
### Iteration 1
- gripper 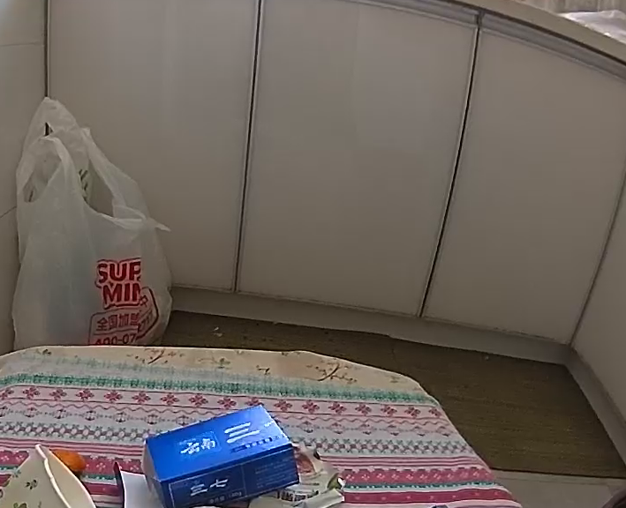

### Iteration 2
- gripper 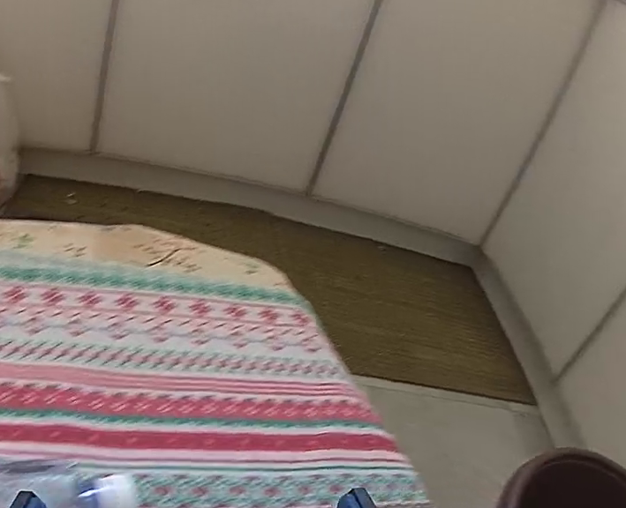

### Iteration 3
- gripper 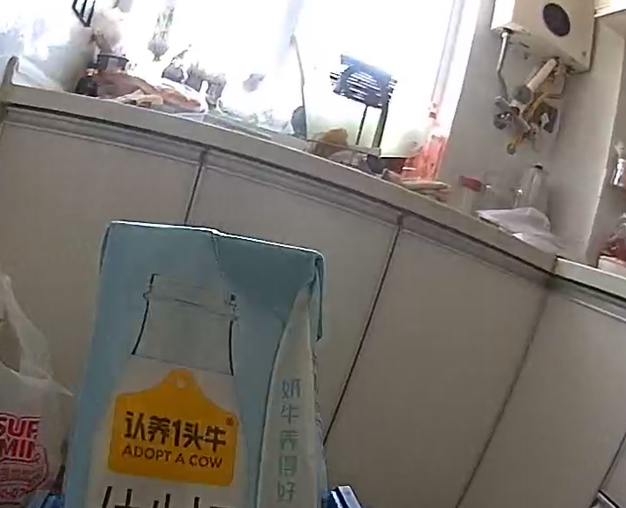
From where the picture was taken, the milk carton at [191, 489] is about 3.7 inches away.
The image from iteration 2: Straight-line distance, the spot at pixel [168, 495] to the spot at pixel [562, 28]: 39.2 inches.
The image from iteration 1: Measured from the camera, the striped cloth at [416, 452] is 19.5 inches away.
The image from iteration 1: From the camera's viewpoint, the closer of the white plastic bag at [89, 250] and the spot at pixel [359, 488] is the spot at pixel [359, 488].
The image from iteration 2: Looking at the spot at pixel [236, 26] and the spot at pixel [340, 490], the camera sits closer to the spot at pixel [340, 490].
